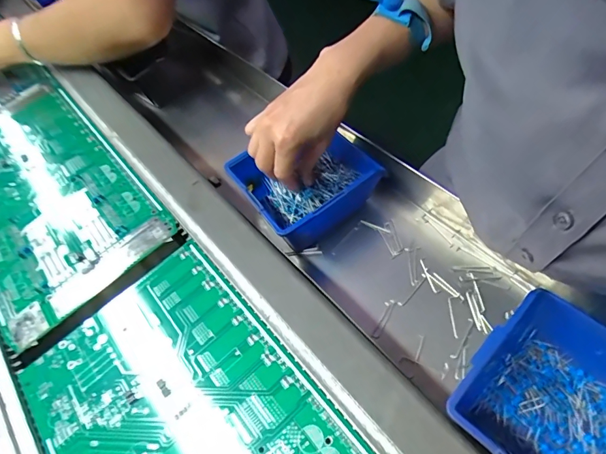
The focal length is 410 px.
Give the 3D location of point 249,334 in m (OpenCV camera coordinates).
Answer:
(-0.044, 0.090, 0.347)

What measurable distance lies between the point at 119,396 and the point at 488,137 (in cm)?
34.0

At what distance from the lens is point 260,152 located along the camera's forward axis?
0.389m

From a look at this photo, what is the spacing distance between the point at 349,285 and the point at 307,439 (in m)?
0.149

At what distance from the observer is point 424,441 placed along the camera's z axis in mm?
269

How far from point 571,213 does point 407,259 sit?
0.193 meters

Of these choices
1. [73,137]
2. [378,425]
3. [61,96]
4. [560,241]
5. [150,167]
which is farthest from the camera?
[61,96]

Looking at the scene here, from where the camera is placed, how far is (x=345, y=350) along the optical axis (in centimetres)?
31.0

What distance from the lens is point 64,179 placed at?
51.3cm

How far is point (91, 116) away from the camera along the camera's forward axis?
1.849 ft

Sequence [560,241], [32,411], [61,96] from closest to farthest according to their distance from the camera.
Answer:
[560,241] → [32,411] → [61,96]

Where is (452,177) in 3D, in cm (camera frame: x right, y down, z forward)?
(13.9, -4.6, 37.5)

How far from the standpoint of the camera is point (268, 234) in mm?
473

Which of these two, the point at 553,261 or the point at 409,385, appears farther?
the point at 409,385

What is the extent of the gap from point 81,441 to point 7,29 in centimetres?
55.3

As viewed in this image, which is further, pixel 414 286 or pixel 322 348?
pixel 414 286

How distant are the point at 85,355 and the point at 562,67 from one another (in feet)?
1.371

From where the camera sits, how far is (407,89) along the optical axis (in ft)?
1.386

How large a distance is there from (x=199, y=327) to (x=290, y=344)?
0.283ft

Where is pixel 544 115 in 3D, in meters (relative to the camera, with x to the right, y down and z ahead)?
(0.137, -0.063, 0.226)

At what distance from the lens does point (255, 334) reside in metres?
0.346

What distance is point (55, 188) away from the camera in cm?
50.9

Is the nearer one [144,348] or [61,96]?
[144,348]
